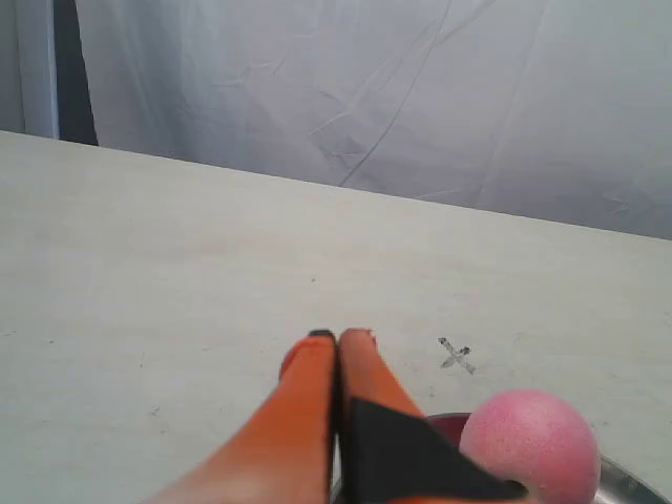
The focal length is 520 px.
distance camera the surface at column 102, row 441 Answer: Looks like 31.2 cm.
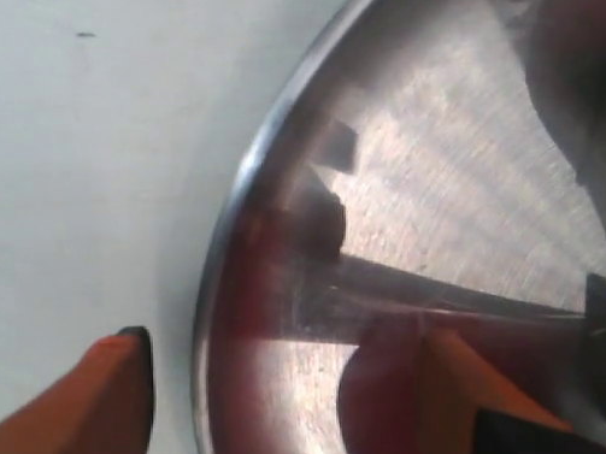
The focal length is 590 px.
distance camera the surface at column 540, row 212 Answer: Looks like 17.4 cm.
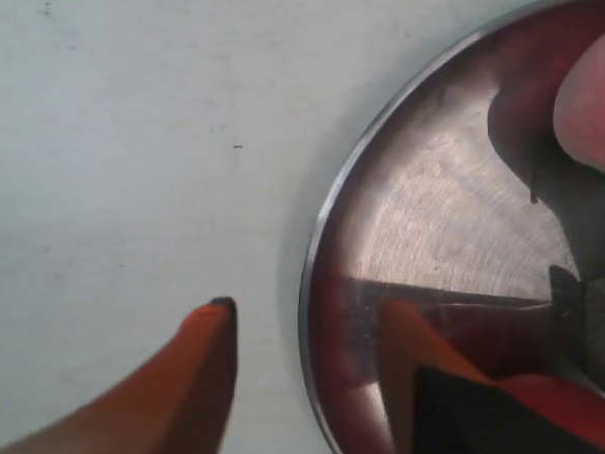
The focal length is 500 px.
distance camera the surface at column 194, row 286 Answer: Looks like 22.2 cm.
